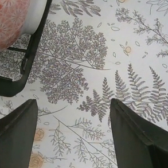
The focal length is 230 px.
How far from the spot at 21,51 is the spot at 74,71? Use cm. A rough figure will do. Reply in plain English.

A straight line from the spot at 74,71 to the spot at 21,51 would be 7 cm long.

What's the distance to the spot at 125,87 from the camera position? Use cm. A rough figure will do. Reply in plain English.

The distance from the camera to the spot at 125,87 is 30 cm.

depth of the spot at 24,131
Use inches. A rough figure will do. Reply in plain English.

The spot at 24,131 lies at roughly 4 in from the camera.

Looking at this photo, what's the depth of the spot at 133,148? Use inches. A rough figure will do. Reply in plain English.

Along the camera's viewing axis, the spot at 133,148 is 4 in out.

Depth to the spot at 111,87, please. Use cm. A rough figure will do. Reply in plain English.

Looking through the camera, the spot at 111,87 is about 30 cm away.

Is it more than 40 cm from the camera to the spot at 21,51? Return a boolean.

False

